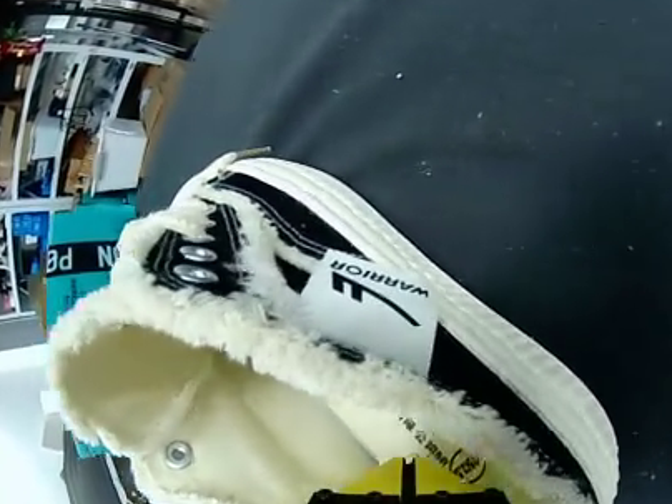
Can you tell how far the surface at (592, 493) is from the camera in m? Answer in JSON.
=> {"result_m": 0.049}
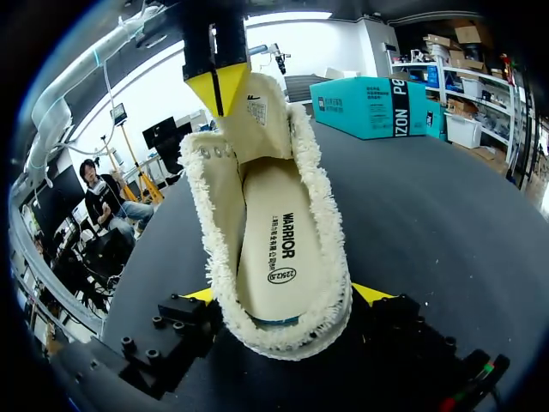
Can you tell how far the tongue at (258, 112) is from the camera in m? Answer in JSON.
=> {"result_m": 0.113}
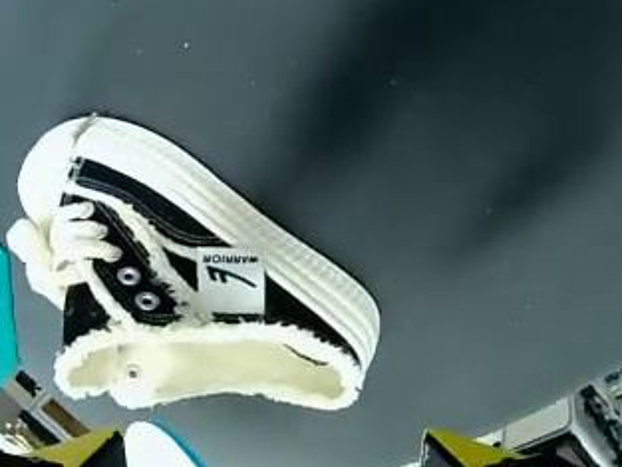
Can you tell how far the surface at (527, 281) is from the camera in m? Answer in JSON.
=> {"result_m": 0.199}
